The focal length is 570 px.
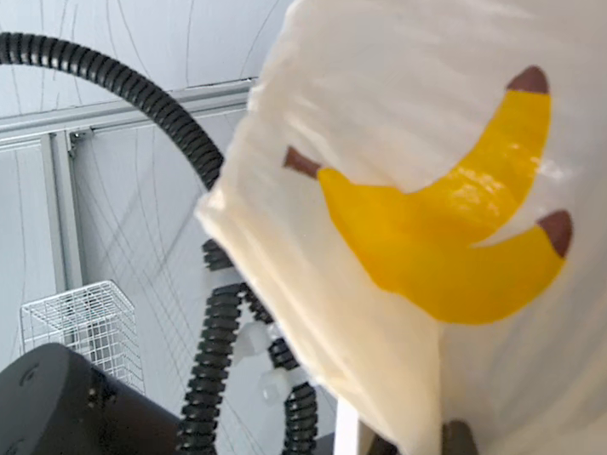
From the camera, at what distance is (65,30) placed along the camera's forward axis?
746 mm

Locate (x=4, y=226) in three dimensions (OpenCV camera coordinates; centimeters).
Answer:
(-37.9, -1.1, 86.4)

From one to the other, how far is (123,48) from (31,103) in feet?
0.53

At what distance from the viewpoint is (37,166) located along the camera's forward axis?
890 mm

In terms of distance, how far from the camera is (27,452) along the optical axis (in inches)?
6.68

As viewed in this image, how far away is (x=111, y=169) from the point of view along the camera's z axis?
0.92 meters

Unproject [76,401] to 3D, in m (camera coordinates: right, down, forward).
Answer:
(-0.058, 0.042, 0.179)

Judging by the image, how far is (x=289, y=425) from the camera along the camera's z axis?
0.640ft

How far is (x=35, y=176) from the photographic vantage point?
88.6 cm

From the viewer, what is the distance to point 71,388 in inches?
7.08

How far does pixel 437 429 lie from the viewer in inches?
3.64

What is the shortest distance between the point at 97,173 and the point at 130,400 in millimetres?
769

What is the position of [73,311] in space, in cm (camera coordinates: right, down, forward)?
(-28.0, 9.2, 83.7)

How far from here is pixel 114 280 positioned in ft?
2.85
